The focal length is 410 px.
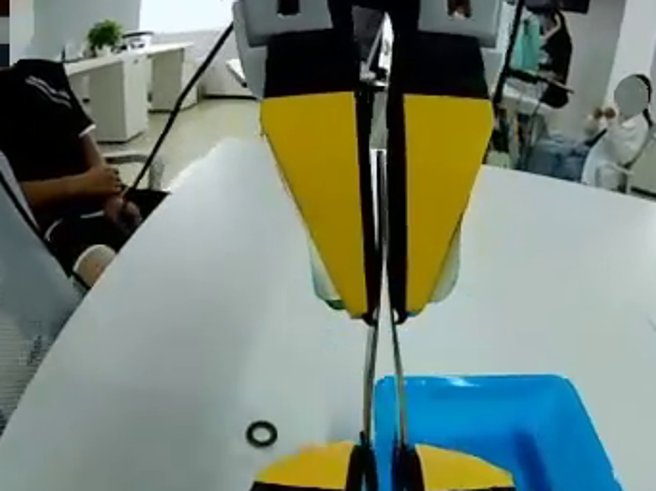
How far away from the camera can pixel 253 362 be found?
10.84 inches

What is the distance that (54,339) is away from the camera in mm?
289

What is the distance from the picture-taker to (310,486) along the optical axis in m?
0.080

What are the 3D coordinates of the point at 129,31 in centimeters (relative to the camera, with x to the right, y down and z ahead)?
(-235.0, -241.8, 373.6)

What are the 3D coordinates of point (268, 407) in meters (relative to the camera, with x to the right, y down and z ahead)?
(-0.040, 0.103, 0.242)

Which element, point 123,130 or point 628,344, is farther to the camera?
point 123,130

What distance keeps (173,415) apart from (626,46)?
4610 millimetres

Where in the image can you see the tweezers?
[370,388]

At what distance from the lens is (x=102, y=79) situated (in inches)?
105.47

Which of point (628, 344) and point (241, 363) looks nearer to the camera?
point (241, 363)

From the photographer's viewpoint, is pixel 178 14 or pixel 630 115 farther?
pixel 178 14

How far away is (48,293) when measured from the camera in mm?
288

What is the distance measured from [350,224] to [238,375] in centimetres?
21.6

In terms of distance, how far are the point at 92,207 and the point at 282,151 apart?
946mm

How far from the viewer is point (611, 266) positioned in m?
0.428

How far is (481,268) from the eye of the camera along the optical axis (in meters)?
0.402

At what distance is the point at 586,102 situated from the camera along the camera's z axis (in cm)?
351.6

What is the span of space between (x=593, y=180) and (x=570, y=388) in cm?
210.4
